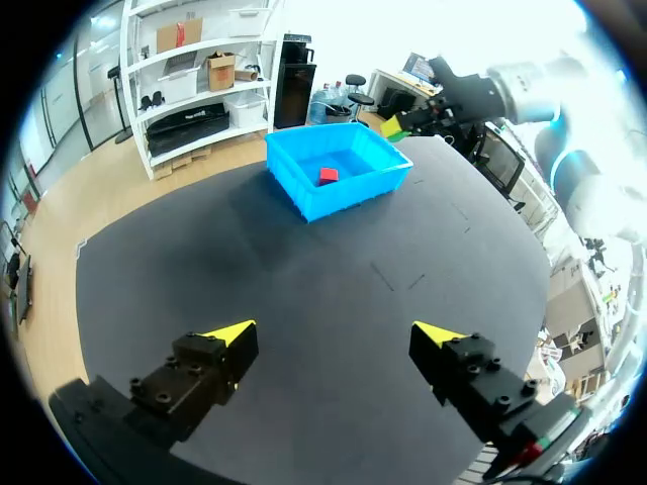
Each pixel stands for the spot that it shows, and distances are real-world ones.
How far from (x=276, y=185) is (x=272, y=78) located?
1496 mm

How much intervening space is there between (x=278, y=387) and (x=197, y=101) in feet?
6.682

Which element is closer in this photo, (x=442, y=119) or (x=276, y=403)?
(x=276, y=403)

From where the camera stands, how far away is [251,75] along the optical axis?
1.115 meters

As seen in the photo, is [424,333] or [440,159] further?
[440,159]

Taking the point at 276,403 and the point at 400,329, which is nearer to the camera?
the point at 276,403

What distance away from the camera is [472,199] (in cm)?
49.6

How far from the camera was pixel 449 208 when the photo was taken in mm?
434

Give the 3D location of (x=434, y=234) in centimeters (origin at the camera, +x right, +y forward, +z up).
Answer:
(19.0, 36.9, 2.3)

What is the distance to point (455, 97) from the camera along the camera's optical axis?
0.594ft

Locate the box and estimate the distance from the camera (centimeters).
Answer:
(308, 191), 26.9 centimeters

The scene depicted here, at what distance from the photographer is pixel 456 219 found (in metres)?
0.418

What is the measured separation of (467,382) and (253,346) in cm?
10.3

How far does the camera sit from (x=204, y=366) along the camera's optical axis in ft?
0.199

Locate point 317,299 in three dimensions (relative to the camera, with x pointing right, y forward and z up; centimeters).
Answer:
(-1.9, 26.1, -6.6)

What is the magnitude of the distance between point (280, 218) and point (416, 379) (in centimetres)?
30.1

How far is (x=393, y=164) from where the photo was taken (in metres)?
0.391

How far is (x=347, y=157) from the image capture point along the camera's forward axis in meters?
0.439
